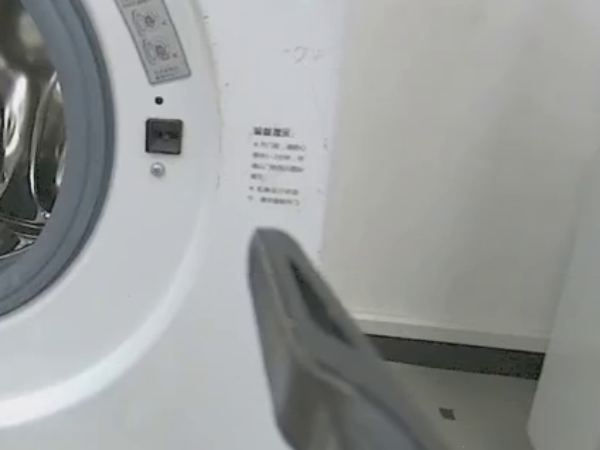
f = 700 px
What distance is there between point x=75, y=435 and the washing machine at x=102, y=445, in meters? 0.02 meters
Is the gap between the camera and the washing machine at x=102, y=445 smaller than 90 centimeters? Yes
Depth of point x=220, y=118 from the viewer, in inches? 16 inches
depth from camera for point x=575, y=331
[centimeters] 81 centimeters
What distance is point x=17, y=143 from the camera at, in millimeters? 806 millimeters
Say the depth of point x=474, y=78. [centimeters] 89 centimeters
